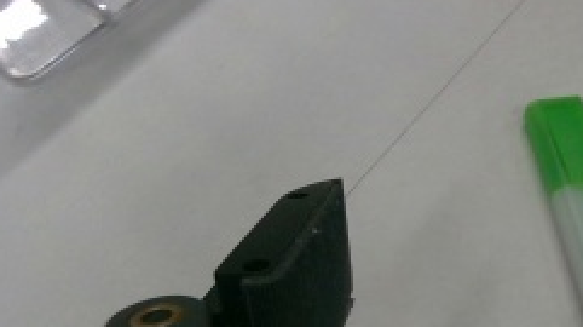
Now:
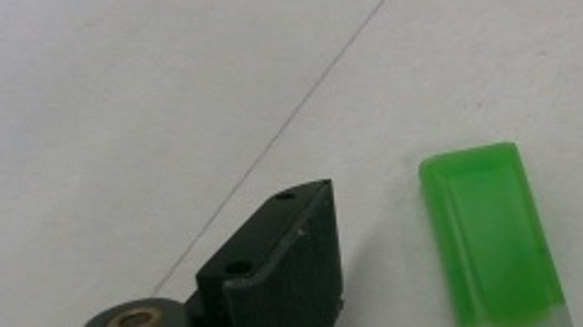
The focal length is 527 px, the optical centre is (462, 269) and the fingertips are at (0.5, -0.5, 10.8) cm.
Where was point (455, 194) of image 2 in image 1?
[550, 120]
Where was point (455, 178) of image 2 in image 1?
[550, 110]
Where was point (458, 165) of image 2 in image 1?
[550, 104]
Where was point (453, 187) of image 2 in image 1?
[548, 116]
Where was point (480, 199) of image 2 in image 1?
[564, 122]
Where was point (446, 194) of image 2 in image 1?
[543, 121]
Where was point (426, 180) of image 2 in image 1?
[529, 117]
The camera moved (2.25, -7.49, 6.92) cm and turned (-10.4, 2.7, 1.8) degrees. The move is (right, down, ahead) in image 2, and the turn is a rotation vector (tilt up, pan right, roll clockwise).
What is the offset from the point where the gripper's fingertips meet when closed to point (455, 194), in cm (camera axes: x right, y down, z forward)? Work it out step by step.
Match in image 1: (550, 120)
Lens distortion: small
Without the rotation = (550, 120) rotated by (10.4, -2.7, -1.8) degrees = (523, 9)
Disparity in y = 9 - 194 = -185 px
Pixels from centre = 9 - 269 = -260 px
Depth = (focal length × move down - pixels from centre × move ahead) / disparity = (527 × (-7.49) - (-260) × 6.92) / (-185) = (-3947.23 - (-1799.2)) / (-185) = -2148.03 / (-185) = 11.6 cm
Right of the camera = (x - centre x) × depth / focal length = (455 - 462) × 11.6 / 527 = -0.2 cm
Down from the camera = (y - centre y) × depth / focal length = (194 - 269) × 11.6 / 527 = -1.7 cm
From the fingertips = (right, down, depth) - fingertips = (-0.2, -1.7, 11.6) - (0.5, -0.5, 10.8) = (-0.7, -1.2, 0.8) cm
Would closing now pinch that exact spot? maybe
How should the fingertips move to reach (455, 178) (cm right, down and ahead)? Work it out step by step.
Match in image 1: (550, 110)
Lens distortion: small
Without the rotation = (550, 110) rotated by (10.4, -2.7, -1.8) degrees = (523, -3)
Disparity in y = -3 - 178 = -181 px
Pixels from centre = -3 - 269 = -272 px
Depth = (focal length × move down - pixels from centre × move ahead) / disparity = (527 × (-7.49) - (-272) × 6.92) / (-181) = (-3947.23 - (-1882.24)) / (-181) = -2064.99 / (-181) = 11.4 cm
Right of the camera = (x - centre x) × depth / focal length = (455 - 462) × 11.4 / 527 = -0.2 cm
Down from the camera = (y - centre y) × depth / focal length = (178 - 269) × 11.4 / 527 = -2.0 cm
From the fingertips = (right, down, depth) - fingertips = (-0.2, -2.0, 11.4) - (0.5, -0.5, 10.8) = (-0.7, -1.5, 0.6) cm
Would closing now pinch that exact spot? maybe
